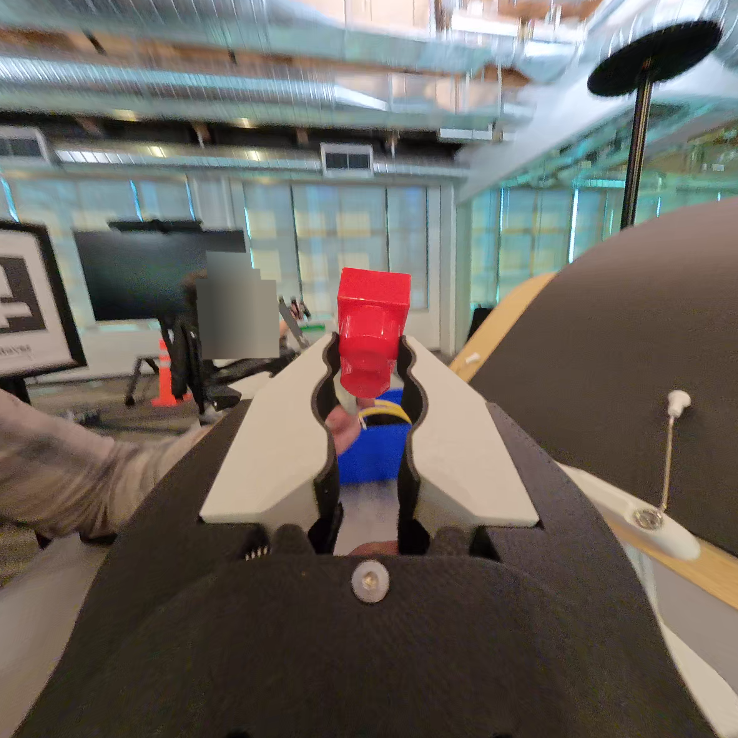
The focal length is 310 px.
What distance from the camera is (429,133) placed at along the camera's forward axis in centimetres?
387.5

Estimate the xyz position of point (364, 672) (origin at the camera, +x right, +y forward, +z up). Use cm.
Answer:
(-0.1, 4.1, -4.0)

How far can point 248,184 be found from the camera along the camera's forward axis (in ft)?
15.352

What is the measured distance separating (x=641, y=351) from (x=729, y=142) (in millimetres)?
5893

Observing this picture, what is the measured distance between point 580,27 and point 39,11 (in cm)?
360.1

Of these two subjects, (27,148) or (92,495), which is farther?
(27,148)

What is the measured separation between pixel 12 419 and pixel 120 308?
3971 millimetres

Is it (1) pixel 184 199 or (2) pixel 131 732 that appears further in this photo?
(1) pixel 184 199

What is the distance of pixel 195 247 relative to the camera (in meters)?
3.464

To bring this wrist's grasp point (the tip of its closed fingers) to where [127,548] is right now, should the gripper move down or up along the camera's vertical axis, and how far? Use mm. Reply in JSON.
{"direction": "down", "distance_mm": 48}

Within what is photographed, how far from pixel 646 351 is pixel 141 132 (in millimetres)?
5644

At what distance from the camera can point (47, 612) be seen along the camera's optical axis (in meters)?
0.322

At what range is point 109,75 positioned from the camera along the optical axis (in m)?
2.442

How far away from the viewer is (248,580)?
0.050 metres

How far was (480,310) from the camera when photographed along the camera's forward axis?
4.099 ft

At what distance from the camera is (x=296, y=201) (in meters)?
4.864

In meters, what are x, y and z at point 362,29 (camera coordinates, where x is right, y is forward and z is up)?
(-0.044, 2.163, 2.372)

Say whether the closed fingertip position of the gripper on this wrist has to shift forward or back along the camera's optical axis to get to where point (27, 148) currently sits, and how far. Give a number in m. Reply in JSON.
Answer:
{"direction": "forward", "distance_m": 3.259}

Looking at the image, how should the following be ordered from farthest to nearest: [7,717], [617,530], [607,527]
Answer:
1. [7,717]
2. [617,530]
3. [607,527]

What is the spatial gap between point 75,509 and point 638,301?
2.108 ft

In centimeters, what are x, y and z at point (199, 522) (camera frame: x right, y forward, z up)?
(-3.4, 6.2, -3.1)

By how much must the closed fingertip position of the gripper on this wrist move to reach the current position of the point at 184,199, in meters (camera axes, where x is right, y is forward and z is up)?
(-2.697, 4.368, 2.457)

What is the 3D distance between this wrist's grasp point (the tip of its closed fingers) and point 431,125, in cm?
408.8

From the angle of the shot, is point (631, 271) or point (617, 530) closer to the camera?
point (617, 530)

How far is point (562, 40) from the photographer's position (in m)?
2.327

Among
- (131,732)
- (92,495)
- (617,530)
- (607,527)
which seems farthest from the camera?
(92,495)

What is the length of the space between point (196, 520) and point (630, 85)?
214.5 centimetres
